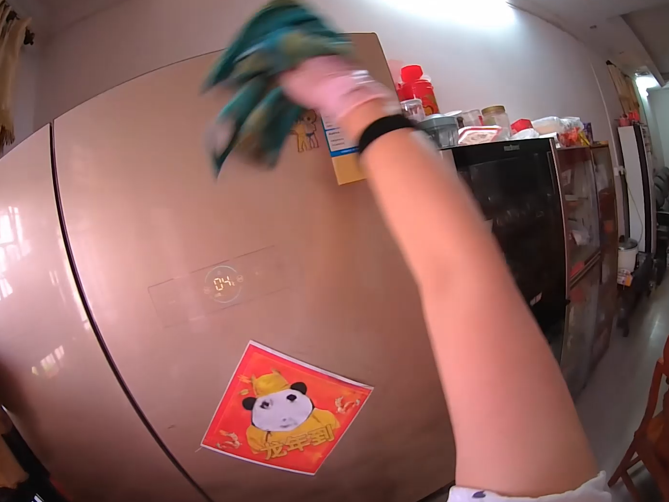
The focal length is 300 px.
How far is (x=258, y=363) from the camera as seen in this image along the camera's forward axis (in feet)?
1.21

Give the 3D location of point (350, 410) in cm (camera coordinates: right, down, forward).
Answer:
(2.5, 24.9, 41.9)

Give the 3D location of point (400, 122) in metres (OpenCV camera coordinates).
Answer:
(0.062, -0.122, 0.260)

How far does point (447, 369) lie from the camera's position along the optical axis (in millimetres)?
194

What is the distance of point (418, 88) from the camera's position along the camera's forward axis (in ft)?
3.17

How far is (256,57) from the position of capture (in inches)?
11.31

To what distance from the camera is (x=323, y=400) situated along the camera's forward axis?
0.40m

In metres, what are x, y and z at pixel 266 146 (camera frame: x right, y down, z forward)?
(-0.081, -0.123, 0.331)

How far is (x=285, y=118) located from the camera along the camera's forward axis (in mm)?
340

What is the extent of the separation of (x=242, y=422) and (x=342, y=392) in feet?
0.52

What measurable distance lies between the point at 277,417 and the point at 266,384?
6.4 centimetres

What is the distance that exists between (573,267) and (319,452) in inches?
46.55

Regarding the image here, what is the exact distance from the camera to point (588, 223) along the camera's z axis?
996mm

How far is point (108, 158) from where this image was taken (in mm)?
1067

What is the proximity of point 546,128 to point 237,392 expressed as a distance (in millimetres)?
1468

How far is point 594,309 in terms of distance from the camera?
110.4 cm
